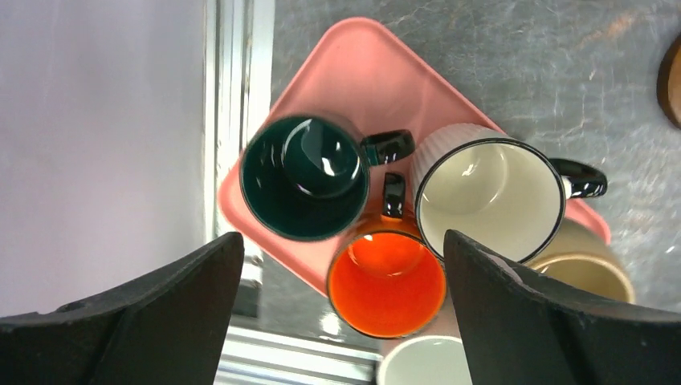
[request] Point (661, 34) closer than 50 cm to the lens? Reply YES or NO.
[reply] YES
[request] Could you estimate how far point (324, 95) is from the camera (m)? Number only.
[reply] 0.294
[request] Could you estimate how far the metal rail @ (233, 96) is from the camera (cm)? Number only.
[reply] 32.2
